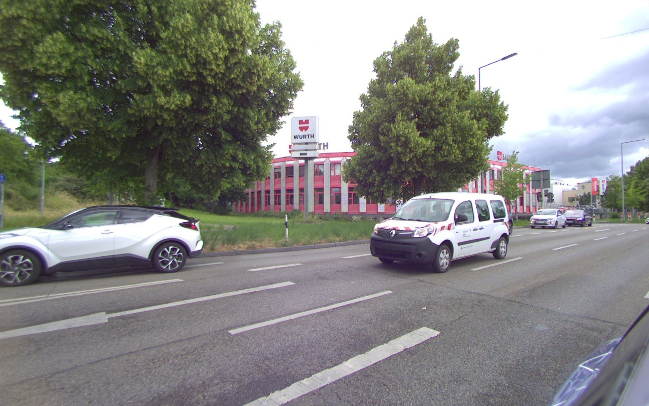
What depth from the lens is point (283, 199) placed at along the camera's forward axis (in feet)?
142

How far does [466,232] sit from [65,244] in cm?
861

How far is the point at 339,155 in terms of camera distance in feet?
132

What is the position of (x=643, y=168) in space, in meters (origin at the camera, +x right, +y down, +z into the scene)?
(54.50, -5.00, 56.52)

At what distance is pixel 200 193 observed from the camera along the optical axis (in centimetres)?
1453

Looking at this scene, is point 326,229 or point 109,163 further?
point 326,229

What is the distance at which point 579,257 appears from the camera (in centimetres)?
937

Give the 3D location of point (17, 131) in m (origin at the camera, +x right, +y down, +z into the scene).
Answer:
(-9.10, -1.96, 10.07)

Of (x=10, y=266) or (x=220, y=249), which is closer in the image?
(x=10, y=266)

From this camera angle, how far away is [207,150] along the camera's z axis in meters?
11.5

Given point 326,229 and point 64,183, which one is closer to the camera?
point 326,229

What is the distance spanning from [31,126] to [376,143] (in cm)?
1559

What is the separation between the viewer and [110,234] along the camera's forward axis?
703 cm

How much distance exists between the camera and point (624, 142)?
158ft

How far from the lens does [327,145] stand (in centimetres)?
4139

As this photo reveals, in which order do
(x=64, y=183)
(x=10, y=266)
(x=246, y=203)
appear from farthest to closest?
(x=246, y=203) → (x=64, y=183) → (x=10, y=266)

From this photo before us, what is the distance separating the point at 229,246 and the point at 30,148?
674 centimetres

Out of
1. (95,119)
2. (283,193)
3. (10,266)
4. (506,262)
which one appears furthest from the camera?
(283,193)

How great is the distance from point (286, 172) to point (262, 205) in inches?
251

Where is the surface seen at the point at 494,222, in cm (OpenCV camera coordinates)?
(458, 60, 885)

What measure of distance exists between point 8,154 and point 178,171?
2441 cm

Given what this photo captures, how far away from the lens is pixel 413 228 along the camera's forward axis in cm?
742

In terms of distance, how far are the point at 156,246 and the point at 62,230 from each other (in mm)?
1734
